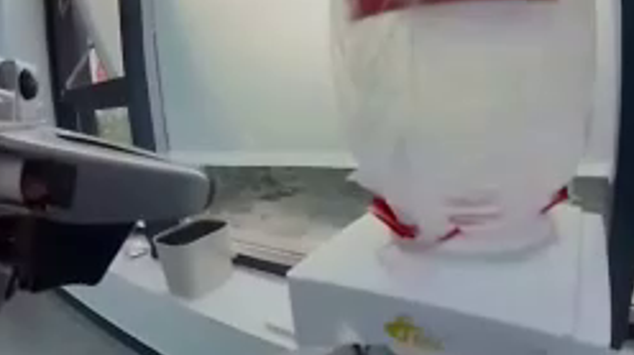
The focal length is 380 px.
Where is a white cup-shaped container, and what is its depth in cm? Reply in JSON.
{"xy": [187, 254], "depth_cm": 110.0}
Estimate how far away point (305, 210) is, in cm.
131.3
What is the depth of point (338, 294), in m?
0.342
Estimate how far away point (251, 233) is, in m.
1.455
